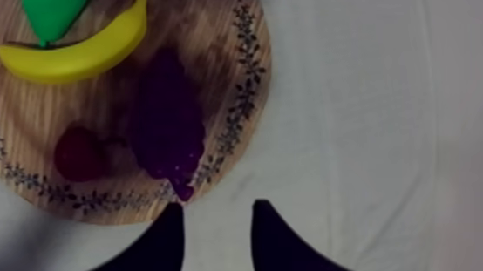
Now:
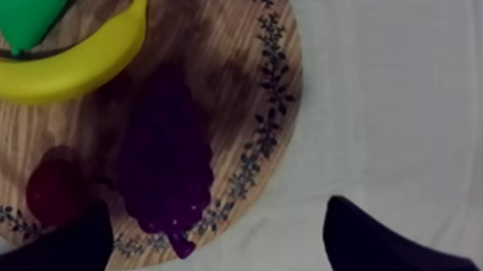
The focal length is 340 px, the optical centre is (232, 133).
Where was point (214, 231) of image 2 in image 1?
[209, 183]
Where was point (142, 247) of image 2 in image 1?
[150, 201]
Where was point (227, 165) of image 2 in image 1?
[216, 126]
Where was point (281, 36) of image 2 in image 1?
[251, 22]
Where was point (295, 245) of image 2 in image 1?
[279, 197]
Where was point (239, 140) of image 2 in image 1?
[224, 105]
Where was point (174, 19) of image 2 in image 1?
[168, 14]
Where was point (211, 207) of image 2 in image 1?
[205, 162]
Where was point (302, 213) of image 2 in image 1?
[282, 168]
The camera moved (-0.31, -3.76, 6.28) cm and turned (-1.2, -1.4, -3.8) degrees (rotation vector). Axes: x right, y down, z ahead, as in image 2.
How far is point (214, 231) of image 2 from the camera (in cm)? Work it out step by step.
In image 1: (209, 183)
Lens distortion: small
With the camera's turn undone = (209, 183) rotated by (1.2, 1.4, 3.8) degrees = (214, 174)
Parallax in y = 174 - 231 = -57 px
Pixels from centre = 174 - 133 = 41 px
Depth = (focal length * move down - pixels from centre * move ahead) / parallax = (340 * (-3.76) - 41 * 6.28) / (-57) = (-1278.4 - 257.48) / (-57) = -1535.88 / (-57) = 26.9 cm
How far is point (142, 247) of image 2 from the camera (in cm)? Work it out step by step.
In image 1: (150, 201)
Lens distortion: too large to triangulate
Depth by eye: about 25.2 cm
